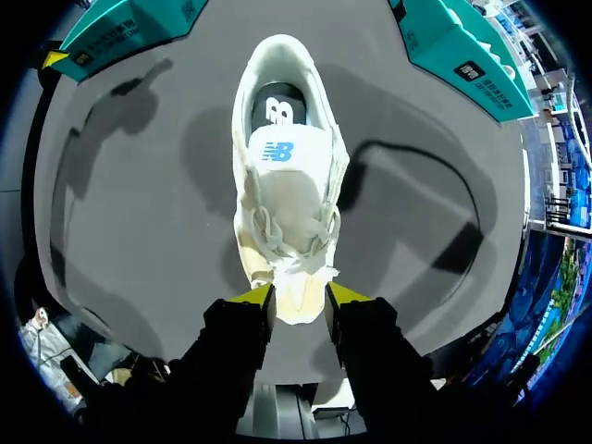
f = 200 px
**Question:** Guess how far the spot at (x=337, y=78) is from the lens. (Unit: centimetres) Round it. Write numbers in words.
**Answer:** Twenty-three centimetres.

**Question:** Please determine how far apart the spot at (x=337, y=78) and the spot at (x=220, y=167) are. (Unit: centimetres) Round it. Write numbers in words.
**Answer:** Twenty centimetres.

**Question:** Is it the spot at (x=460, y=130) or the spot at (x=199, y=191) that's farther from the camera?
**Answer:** The spot at (x=460, y=130).

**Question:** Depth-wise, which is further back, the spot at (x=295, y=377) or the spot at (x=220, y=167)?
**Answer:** The spot at (x=295, y=377).

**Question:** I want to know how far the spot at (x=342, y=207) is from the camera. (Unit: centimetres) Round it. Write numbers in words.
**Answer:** Twenty-five centimetres.

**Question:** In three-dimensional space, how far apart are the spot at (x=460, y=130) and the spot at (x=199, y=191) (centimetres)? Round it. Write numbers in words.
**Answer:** Forty-six centimetres.

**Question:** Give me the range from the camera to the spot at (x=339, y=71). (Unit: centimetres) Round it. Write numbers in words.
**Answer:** Twenty-three centimetres.

